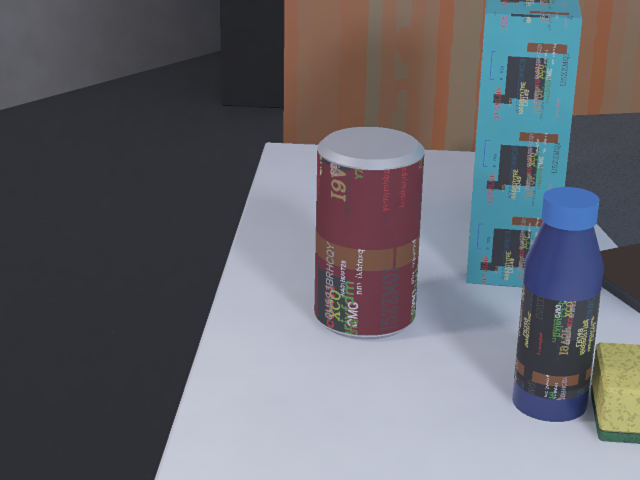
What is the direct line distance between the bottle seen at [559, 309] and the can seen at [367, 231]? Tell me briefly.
Just about 5.3 inches.

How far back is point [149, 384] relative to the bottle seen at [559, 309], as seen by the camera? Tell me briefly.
Looks like 57.4 inches.

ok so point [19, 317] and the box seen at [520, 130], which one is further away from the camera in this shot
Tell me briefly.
Point [19, 317] is more distant.

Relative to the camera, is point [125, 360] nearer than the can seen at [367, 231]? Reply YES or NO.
NO.

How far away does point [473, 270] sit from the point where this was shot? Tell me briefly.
Looks like 35.7 inches.

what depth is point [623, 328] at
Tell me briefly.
Close to 33.7 inches.

